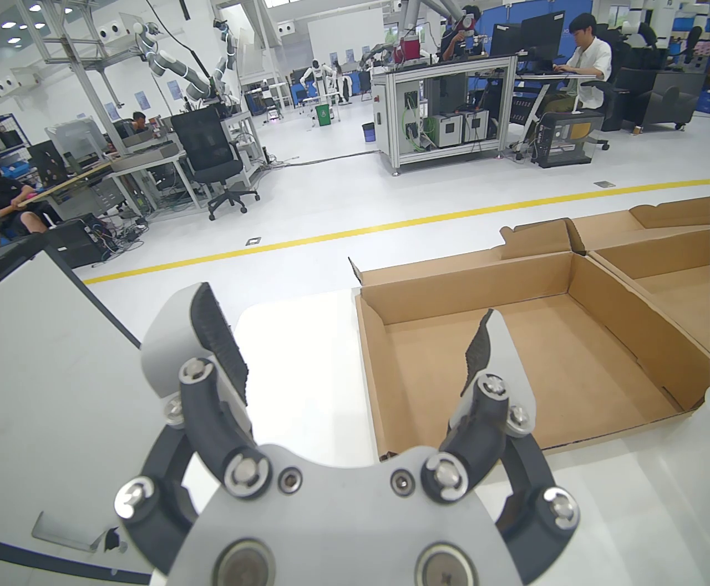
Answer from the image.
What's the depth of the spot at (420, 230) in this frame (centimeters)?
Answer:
around 205.0 centimeters
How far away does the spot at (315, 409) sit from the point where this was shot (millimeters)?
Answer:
around 332 millimeters
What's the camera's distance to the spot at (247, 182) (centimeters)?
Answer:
around 341.4 centimeters
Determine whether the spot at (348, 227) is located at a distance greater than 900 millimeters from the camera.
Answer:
yes
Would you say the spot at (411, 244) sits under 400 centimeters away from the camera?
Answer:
yes
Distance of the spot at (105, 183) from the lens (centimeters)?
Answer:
around 322.1 centimeters
